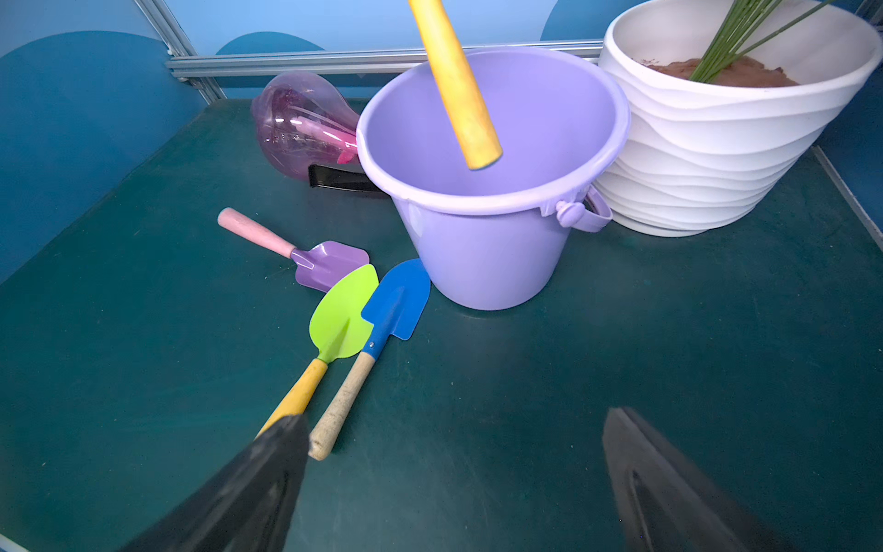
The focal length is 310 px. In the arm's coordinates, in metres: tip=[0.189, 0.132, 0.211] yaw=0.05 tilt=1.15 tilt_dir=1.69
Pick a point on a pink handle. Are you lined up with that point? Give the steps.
Pink handle: pixel (234, 221)
Where the gripper would land, going straight down: (485, 500)
Offset right in the picture ≈ -0.300 m
Offset up in the picture ≈ 0.271 m
Picture right, in the arm's axes = (cos(yaw), sin(yaw)) = (cos(0.05), sin(0.05)) = (0.999, 0.050)
Picture up, in the arm's axes = (-sin(yaw), cos(yaw)) = (-0.050, 0.999)
Move = offset right × picture right + offset up × picture up = -0.300 × (0.999, 0.050) + 0.271 × (-0.050, 0.999) = (-0.313, 0.256) m
Target = tip + move = (0.189, 0.132) + (-0.313, 0.256) = (-0.124, 0.388) m
Length of the move = √((-0.313)² + 0.256²) = 0.404 m
Lined up (within 0.02 m)? 0.404 ≥ 0.02, so no
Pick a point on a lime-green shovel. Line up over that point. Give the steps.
Lime-green shovel: pixel (338, 328)
Where the gripper would land, going straight down: (485, 500)
Offset right in the picture ≈ -0.155 m
Offset up in the picture ≈ 0.150 m
Picture right, in the arm's axes = (cos(yaw), sin(yaw)) = (cos(0.05), sin(0.05)) = (0.999, 0.050)
Picture up, in the arm's axes = (-sin(yaw), cos(yaw)) = (-0.050, 0.999)
Move = offset right × picture right + offset up × picture up = -0.155 × (0.999, 0.050) + 0.150 × (-0.050, 0.999) = (-0.162, 0.142) m
Target = tip + move = (0.189, 0.132) + (-0.162, 0.142) = (0.027, 0.274) m
Length of the move = √((-0.162)² + 0.142²) = 0.215 m
Already lined up (within 0.02 m)? 0.215 ≥ 0.02, so no
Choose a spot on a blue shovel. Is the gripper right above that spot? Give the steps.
Blue shovel: pixel (393, 309)
Where the gripper would land, going straight down: (485, 500)
Offset right in the picture ≈ -0.092 m
Offset up in the picture ≈ 0.169 m
Picture right, in the arm's axes = (cos(yaw), sin(yaw)) = (cos(0.05), sin(0.05)) = (0.999, 0.050)
Picture up, in the arm's axes = (-sin(yaw), cos(yaw)) = (-0.050, 0.999)
Move = offset right × picture right + offset up × picture up = -0.092 × (0.999, 0.050) + 0.169 × (-0.050, 0.999) = (-0.100, 0.164) m
Target = tip + move = (0.189, 0.132) + (-0.100, 0.164) = (0.089, 0.296) m
Length of the move = √((-0.100)² + 0.164²) = 0.192 m
Lined up (within 0.02 m)? 0.192 ≥ 0.02, so no
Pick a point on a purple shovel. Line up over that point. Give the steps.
Purple shovel: pixel (332, 259)
Where the gripper would land, going straight down: (485, 500)
Offset right in the picture ≈ -0.184 m
Offset up in the picture ≈ 0.246 m
Picture right, in the arm's axes = (cos(yaw), sin(yaw)) = (cos(0.05), sin(0.05)) = (0.999, 0.050)
Picture up, in the arm's axes = (-sin(yaw), cos(yaw)) = (-0.050, 0.999)
Move = offset right × picture right + offset up × picture up = -0.184 × (0.999, 0.050) + 0.246 × (-0.050, 0.999) = (-0.196, 0.237) m
Target = tip + move = (0.189, 0.132) + (-0.196, 0.237) = (-0.007, 0.369) m
Length of the move = √((-0.196)² + 0.237²) = 0.308 m
Already lined up (within 0.02 m)? 0.308 ≥ 0.02, so no
